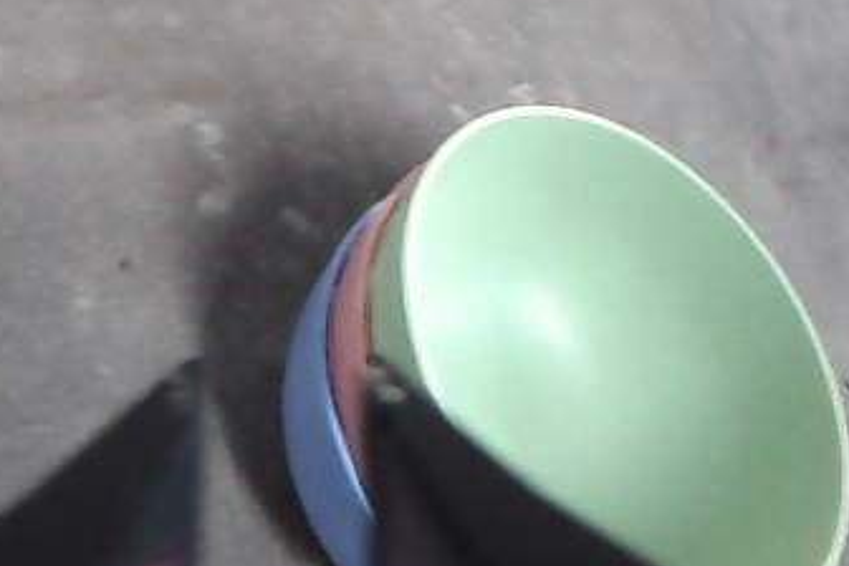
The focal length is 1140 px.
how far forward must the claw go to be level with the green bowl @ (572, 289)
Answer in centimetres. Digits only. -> 23.3
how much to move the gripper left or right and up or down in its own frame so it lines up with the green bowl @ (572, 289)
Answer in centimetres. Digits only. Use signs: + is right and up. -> [9.7, -10.4]
